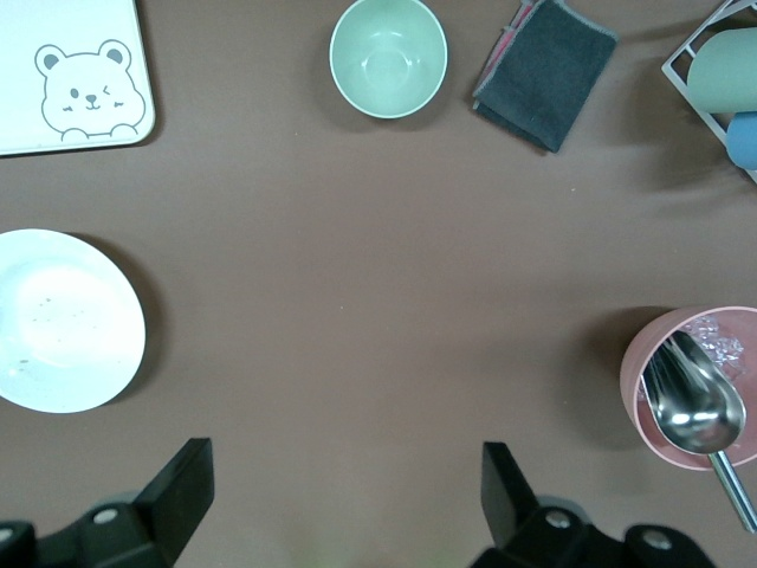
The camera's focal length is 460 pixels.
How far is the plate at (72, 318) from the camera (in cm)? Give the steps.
Actual size ≈ 21.6 cm
Opposite edges: (72, 237), (72, 412)
Apparent size = 412 - 237 = 175 px
Distance = focal length * actual size / apparent size = 460 * 21.6 / 175 = 56.8 cm
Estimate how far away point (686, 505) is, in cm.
64.6
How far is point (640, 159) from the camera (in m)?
0.543
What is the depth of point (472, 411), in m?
0.606
